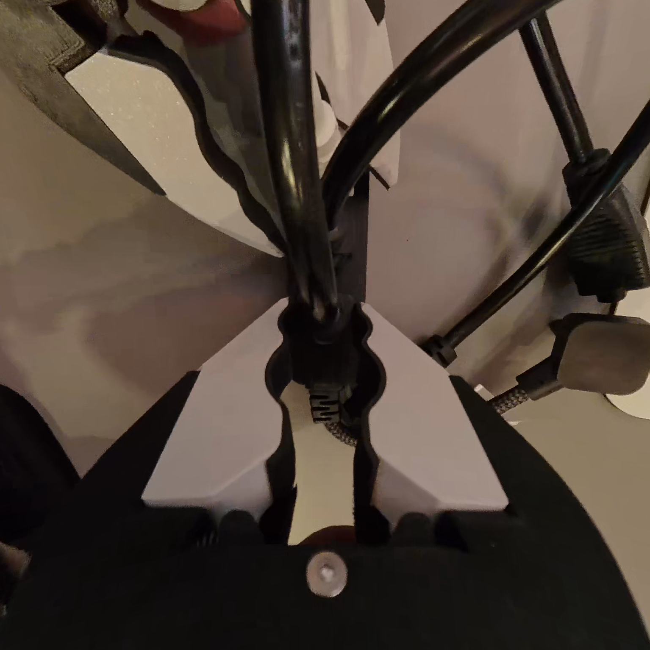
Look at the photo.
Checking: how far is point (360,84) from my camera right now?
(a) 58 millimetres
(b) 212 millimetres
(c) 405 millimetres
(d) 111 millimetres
d
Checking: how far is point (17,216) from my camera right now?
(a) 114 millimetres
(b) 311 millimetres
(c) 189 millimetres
c
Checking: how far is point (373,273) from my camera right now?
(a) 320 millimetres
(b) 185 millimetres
b
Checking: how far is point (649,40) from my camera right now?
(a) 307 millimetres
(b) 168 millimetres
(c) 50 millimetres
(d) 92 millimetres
b
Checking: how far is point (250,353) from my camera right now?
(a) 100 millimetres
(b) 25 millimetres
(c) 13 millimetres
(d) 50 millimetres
a
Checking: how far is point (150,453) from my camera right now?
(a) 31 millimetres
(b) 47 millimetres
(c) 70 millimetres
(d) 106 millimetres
c
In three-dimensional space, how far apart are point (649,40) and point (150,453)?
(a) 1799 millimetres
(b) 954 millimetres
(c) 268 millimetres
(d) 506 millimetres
c
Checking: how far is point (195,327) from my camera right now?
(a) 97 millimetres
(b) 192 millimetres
b
